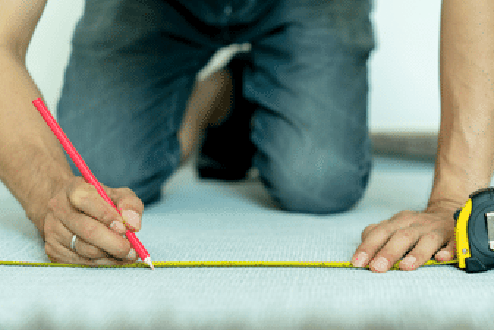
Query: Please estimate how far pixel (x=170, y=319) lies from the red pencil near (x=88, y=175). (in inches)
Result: 6.9 inches.
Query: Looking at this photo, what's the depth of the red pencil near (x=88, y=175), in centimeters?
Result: 56.8 centimeters.
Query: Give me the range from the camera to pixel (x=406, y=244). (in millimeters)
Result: 583 millimeters.
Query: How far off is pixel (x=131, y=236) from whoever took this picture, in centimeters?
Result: 56.4 centimeters.
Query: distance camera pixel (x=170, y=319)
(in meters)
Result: 0.464 meters.
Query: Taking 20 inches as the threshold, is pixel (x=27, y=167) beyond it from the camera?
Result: Yes.
